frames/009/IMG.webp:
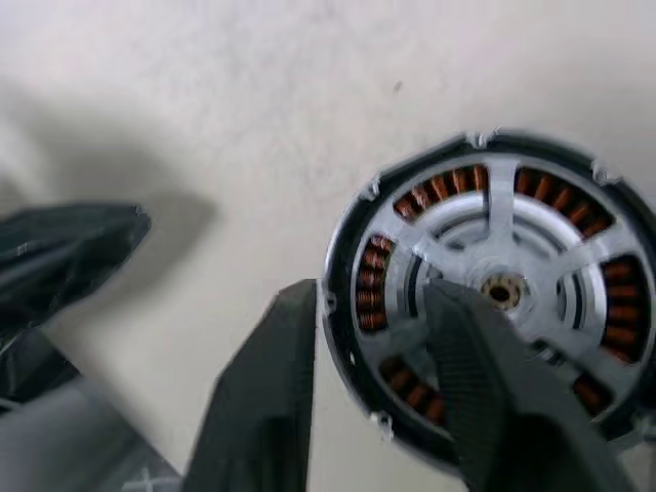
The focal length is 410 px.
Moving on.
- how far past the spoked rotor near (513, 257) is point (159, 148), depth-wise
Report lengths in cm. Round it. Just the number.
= 6
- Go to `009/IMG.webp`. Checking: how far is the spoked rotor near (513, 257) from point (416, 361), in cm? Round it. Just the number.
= 4
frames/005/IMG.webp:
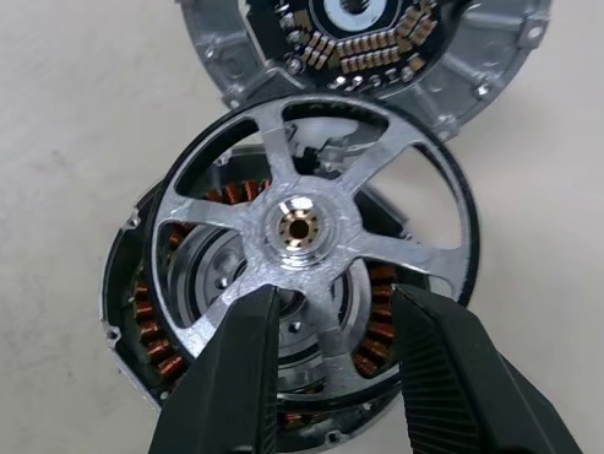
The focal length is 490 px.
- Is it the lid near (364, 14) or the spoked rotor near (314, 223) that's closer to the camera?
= spoked rotor
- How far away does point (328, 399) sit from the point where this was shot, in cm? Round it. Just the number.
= 12
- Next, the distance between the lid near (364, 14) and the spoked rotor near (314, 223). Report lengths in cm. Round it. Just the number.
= 6
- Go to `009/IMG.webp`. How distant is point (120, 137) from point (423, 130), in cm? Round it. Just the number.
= 12
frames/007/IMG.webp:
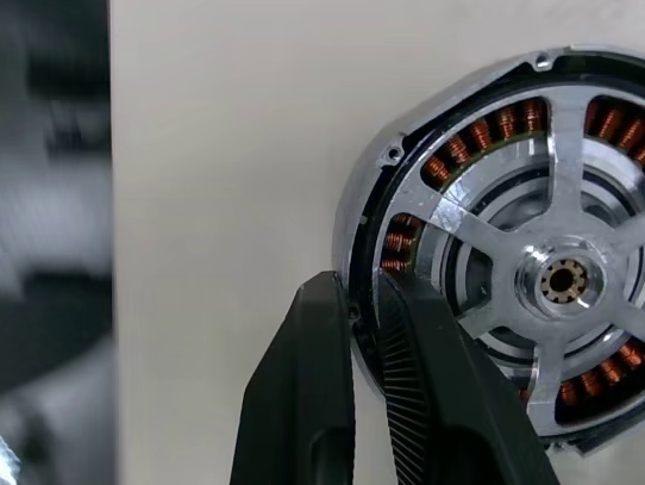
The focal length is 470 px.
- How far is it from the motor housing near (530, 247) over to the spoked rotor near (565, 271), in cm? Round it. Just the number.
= 1
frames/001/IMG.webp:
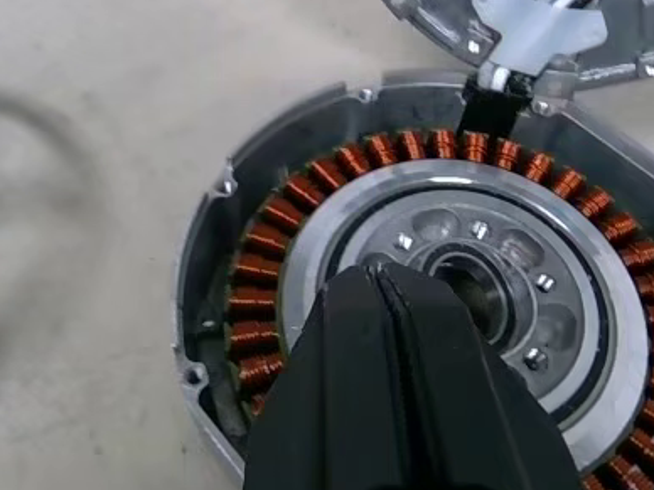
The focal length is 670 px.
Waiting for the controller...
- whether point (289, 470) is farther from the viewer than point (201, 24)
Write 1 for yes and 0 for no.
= 0
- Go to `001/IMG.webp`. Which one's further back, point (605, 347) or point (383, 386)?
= point (605, 347)
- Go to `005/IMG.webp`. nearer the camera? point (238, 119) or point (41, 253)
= point (238, 119)
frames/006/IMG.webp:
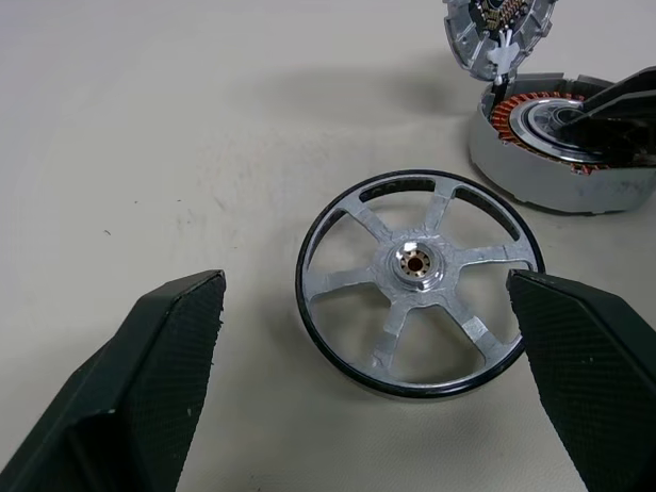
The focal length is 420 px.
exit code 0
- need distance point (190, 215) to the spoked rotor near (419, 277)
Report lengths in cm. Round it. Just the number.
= 12
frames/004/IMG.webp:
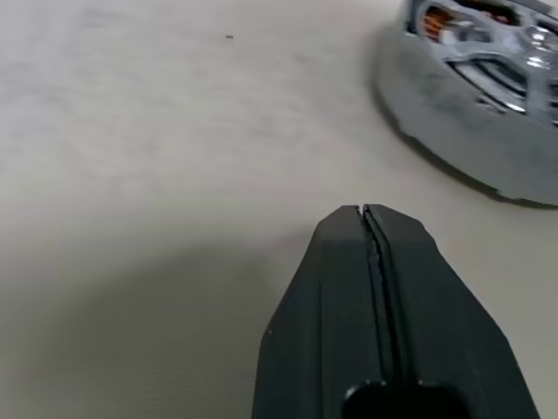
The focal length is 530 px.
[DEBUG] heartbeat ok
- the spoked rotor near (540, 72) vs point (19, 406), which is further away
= spoked rotor near (540, 72)
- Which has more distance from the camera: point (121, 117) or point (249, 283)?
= point (121, 117)
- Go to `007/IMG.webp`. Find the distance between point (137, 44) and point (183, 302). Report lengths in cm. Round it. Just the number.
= 7
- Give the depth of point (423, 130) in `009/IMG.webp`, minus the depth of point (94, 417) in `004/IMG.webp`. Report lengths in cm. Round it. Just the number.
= 5
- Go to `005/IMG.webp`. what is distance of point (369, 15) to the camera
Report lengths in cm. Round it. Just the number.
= 13
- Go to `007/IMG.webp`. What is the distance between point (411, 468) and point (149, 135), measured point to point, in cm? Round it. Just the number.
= 9
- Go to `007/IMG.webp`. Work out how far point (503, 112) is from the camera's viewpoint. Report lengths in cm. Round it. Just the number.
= 10
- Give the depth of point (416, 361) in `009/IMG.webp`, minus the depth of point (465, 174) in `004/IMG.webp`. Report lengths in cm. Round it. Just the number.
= -5
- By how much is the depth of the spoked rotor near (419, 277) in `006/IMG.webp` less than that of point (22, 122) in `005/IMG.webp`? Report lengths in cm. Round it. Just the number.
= 4
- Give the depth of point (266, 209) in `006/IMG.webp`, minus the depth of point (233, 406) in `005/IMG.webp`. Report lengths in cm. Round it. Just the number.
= 14
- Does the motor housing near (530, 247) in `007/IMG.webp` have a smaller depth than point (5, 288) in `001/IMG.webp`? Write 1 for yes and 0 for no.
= 1
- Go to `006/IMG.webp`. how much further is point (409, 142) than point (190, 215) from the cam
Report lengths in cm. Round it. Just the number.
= 3
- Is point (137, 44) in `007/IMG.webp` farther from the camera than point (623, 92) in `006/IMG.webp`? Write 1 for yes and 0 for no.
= 0
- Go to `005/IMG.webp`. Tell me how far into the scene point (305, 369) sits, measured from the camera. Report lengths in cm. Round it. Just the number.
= 12
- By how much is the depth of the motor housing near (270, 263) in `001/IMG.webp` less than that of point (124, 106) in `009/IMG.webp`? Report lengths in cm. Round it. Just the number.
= 5
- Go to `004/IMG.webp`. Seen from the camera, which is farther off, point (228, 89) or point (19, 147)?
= point (228, 89)
